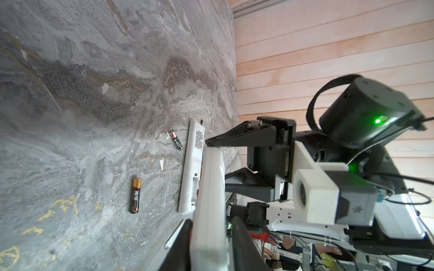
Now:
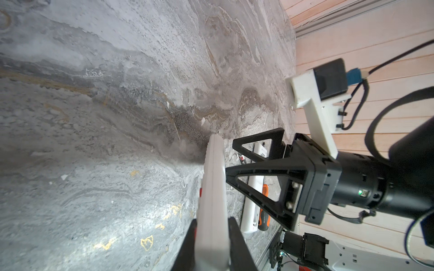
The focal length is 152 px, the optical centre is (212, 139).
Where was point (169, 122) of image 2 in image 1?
[32, 82]
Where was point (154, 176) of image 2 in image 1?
[6, 160]
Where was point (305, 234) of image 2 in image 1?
[248, 203]
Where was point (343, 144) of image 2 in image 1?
hidden
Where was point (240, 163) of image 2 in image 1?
[172, 141]
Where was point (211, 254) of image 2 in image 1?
moved
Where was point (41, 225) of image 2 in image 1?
out of view
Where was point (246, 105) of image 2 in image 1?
[176, 77]
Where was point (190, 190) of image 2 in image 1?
[91, 176]
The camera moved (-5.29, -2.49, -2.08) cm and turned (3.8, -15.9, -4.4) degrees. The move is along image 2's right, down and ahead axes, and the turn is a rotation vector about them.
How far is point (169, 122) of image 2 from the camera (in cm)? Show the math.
Same point in image 1: (32, 82)
Lens distortion: small
Without the rotation = (32, 82) rotated by (-3.8, 15.9, 4.4) degrees = (115, 95)
Shift in x = 115 - 169 = -54 px
Pixels from centre = 115 - 212 = -97 px
Depth = (focal length · move right - pixels from centre · move ahead) / shift = (152 · (-5.29) - (-97) · (-2.08)) / (-54) = (-804.08 - 201.76) / (-54) = -1005.84 / (-54) = 18.6 cm
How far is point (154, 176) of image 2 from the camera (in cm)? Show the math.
Same point in image 1: (6, 160)
Lens distortion: small
Without the rotation = (6, 160) rotated by (-3.8, 15.9, 4.4) degrees = (93, 153)
Shift in x = 93 - 154 = -61 px
Pixels from centre = 93 - 212 = -119 px
Depth = (focal length · move right - pixels from centre · move ahead) / shift = (152 · (-5.29) - (-119) · (-2.08)) / (-61) = (-804.08 - 247.52) / (-61) = -1051.6 / (-61) = 17.2 cm
